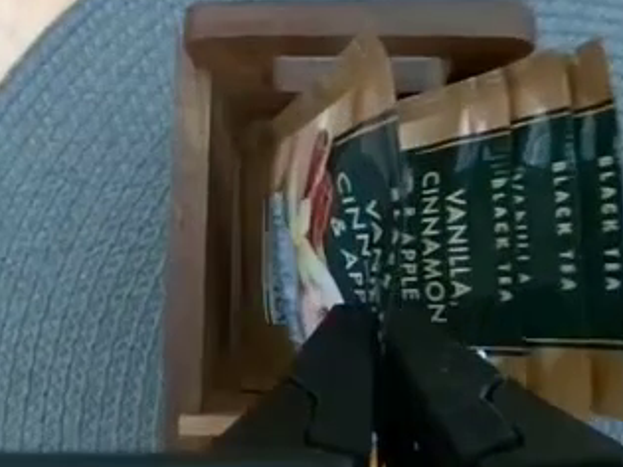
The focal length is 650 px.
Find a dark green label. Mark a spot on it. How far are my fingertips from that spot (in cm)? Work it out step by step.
Where the fingertips would meet: pixel (375, 320), depth ≈ 10.9 cm
Dark green label: pixel (606, 280), depth ≈ 11.1 cm
Ahead = object depth − fingertip depth = 11.1 − 10.9 = 0.2 cm
Right of the fingertips ≈ 4.0 cm
Down from the fingertips ≈ -0.6 cm
Distance = √(ahead² + right² + down²) = √(0.2² + 4.0² + (-0.6)²) = 4.0 cm
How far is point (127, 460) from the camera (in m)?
0.037
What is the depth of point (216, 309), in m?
0.138
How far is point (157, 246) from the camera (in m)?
0.183
